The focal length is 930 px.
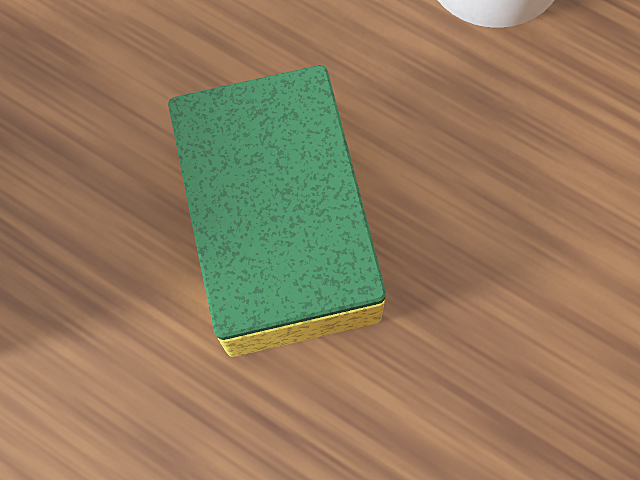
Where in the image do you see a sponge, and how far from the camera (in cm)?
(276, 211), 32.4 cm

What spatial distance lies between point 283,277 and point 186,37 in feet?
0.420

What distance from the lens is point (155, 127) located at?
37.6cm

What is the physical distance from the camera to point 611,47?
1.253 feet

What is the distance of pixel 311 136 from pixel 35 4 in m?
0.147

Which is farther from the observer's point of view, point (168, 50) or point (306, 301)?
point (168, 50)

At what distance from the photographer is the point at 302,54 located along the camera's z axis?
1.260 feet

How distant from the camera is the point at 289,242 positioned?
32.0 cm

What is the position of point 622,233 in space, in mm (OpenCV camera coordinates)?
(116, -2, 357)

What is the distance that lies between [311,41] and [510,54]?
82mm

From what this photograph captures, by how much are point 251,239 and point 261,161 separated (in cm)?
2.9

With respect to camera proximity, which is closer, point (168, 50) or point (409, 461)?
point (409, 461)

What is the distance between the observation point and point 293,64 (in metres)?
0.383

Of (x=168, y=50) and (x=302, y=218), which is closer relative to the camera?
(x=302, y=218)

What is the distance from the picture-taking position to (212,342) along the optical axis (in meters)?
0.348

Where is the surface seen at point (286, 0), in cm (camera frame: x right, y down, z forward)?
(-1.4, -10.1, 39.2)

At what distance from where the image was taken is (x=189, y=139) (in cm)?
33.3

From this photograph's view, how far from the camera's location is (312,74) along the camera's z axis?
33.9 cm
